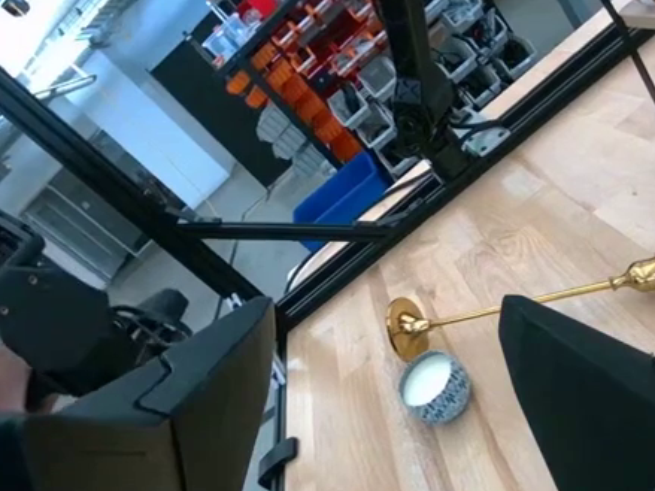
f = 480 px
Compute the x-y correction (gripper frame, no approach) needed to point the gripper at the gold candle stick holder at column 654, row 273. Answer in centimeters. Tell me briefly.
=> You'd move 21.9 cm right and 9.5 cm down.
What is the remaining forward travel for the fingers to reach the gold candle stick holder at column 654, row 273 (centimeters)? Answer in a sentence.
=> Counting only the direction the gripper points, the gold candle stick holder at column 654, row 273 is ahead of the jaw tips by 22.2 cm.
